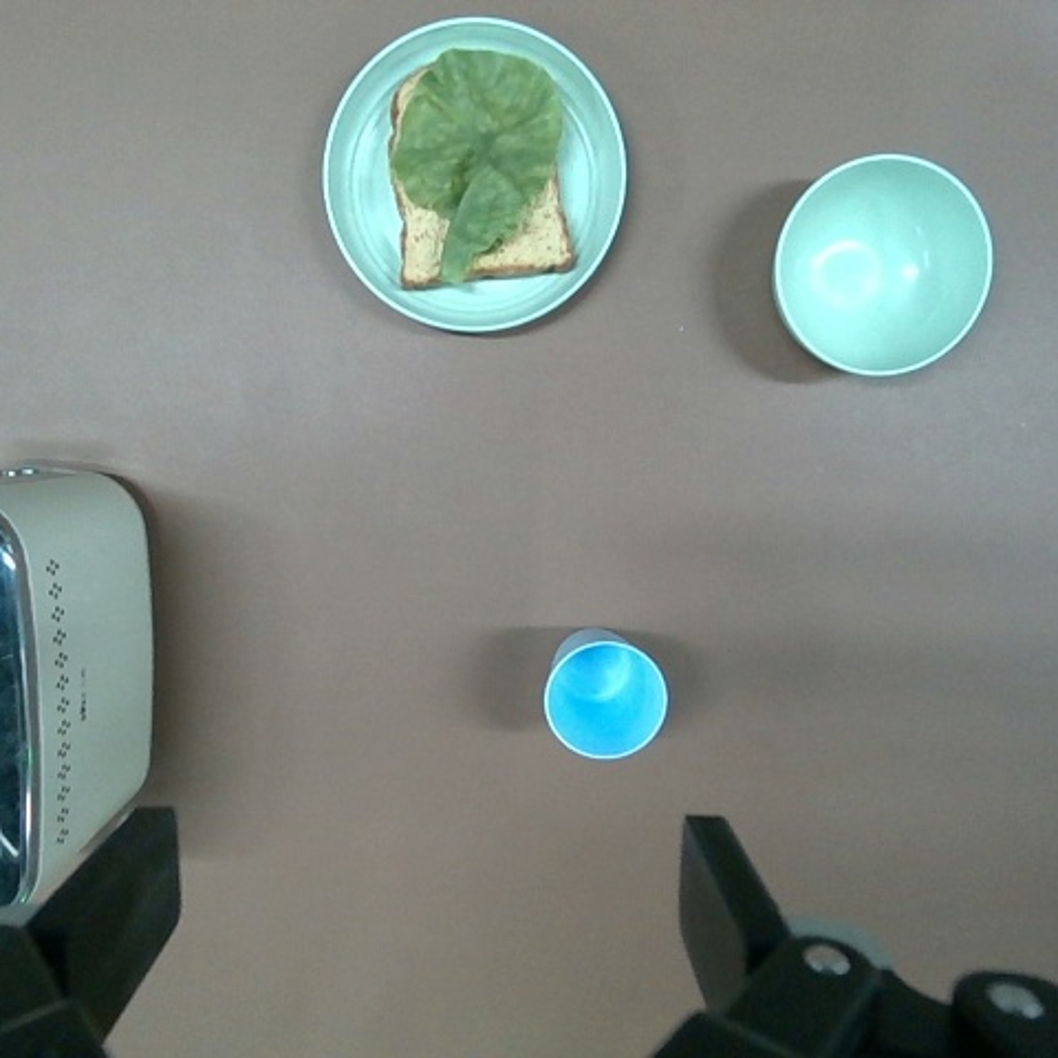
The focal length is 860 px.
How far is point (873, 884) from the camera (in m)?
0.639
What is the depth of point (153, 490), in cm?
61.5
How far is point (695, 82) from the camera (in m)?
0.572
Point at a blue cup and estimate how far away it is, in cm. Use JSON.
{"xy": [607, 695], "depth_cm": 61.1}
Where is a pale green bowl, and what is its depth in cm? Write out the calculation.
Location: (882, 270)
Opposite edges: (882, 155), (882, 373)
Apparent size = 373 − 155 = 218 px
Real size ≈ 13.5 cm
Distance from the camera = focal length × real size / apparent size = 860 × 13.5 / 218 = 53.3 cm
